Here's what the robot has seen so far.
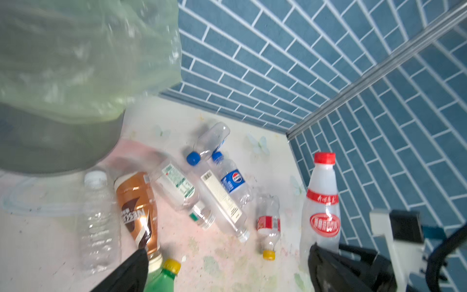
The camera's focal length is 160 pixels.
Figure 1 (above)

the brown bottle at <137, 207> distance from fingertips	0.25 meters
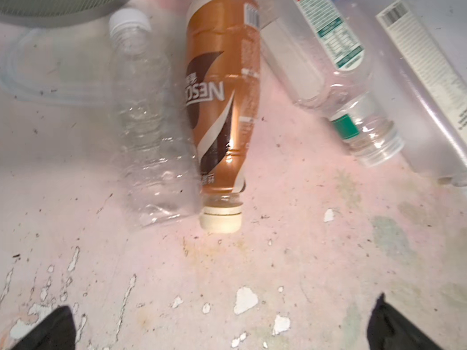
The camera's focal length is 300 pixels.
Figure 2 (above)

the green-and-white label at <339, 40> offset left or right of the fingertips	0.10 meters to the right
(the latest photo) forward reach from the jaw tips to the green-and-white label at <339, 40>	0.18 meters
